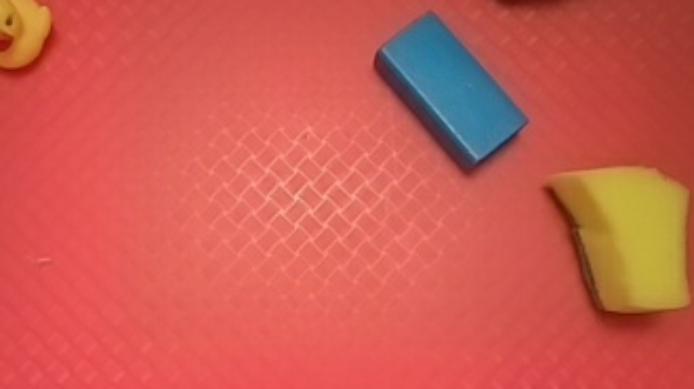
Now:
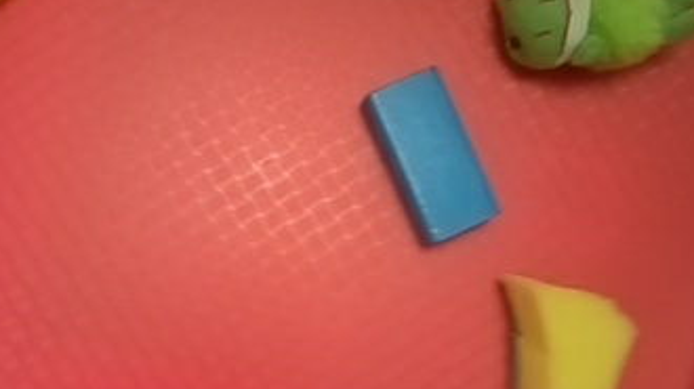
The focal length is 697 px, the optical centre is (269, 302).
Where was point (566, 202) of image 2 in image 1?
[587, 101]
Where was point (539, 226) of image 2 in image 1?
[568, 128]
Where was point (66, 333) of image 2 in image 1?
[162, 334]
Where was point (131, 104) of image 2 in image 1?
[171, 118]
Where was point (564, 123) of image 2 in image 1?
[563, 32]
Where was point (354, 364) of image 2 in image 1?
[433, 297]
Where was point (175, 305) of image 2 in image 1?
[255, 285]
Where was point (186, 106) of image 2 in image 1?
[220, 107]
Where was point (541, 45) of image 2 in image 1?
out of view
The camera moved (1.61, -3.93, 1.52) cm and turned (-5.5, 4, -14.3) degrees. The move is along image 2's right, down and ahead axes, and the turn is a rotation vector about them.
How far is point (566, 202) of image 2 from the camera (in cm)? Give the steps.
Match in image 1: (587, 101)
Lens distortion: too large to triangulate
Depth ≈ 27.7 cm
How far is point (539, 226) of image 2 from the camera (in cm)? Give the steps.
Match in image 1: (568, 128)
Lens distortion: small
Corrected for the turn = (568, 128) rotated by (5.5, -4, 14.3) degrees = (560, 136)
Shift in y = 136 - 226 = -90 px
Pixels from centre = 136 - 302 = -166 px
Depth = (focal length · move down - pixels from centre · move ahead) / shift = (697 · (-3.93) - (-166) · 1.52) / (-90) = (-2739.21 - (-252.32)) / (-90) = -2486.89 / (-90) = 27.6 cm
